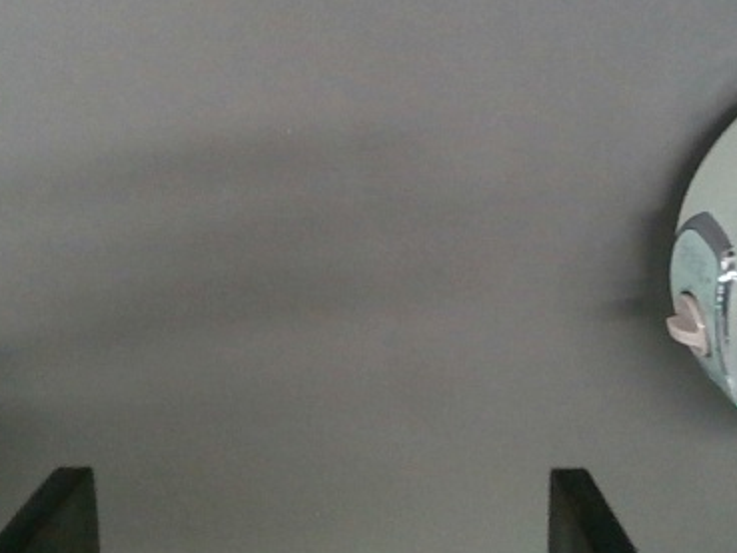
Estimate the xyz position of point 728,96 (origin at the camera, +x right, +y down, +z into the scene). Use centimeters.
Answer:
(23.1, -11.5, 48.9)

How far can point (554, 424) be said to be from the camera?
0.608 metres

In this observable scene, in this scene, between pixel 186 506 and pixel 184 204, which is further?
pixel 186 506

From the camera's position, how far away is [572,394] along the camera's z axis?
59.5 cm

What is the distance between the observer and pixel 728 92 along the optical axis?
0.488 m

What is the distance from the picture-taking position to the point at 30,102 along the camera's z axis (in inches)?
20.39

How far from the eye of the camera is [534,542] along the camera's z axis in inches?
26.02

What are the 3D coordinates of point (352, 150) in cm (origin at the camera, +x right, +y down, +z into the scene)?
(-1.1, -8.6, 52.0)

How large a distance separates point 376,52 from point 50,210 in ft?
0.858

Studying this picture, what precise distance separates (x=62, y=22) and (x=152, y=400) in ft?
0.968

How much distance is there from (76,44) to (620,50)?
353 millimetres

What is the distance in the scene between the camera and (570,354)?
22.79 inches

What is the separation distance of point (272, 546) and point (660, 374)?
1.160 ft

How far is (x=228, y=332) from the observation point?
58.9cm

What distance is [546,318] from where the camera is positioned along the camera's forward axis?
56.7cm

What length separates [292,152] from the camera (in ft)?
1.714

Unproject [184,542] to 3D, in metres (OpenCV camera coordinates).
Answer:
(-0.160, 0.230, 0.686)

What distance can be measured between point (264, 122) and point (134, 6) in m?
0.111

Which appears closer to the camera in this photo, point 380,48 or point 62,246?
point 380,48

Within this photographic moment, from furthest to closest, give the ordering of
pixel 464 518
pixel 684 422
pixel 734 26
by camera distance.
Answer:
1. pixel 464 518
2. pixel 684 422
3. pixel 734 26

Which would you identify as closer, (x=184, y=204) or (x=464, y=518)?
(x=184, y=204)

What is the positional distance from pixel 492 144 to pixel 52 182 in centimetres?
30.9

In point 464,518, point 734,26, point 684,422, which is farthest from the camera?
point 464,518
